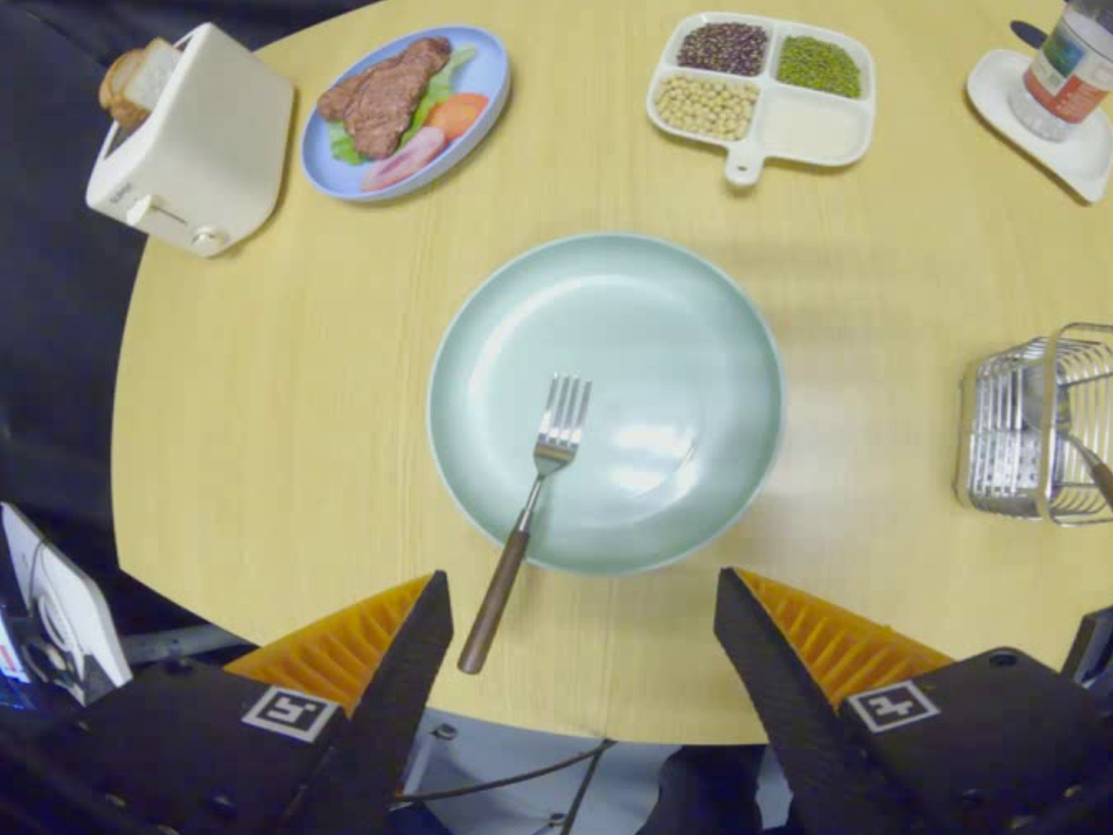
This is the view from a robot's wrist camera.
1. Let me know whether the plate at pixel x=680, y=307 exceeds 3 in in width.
yes
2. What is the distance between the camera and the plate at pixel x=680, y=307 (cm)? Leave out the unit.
30.1
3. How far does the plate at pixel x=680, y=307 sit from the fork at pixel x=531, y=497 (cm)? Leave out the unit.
14.8
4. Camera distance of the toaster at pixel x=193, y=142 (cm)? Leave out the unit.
28.4
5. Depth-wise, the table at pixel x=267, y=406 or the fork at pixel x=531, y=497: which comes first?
fork
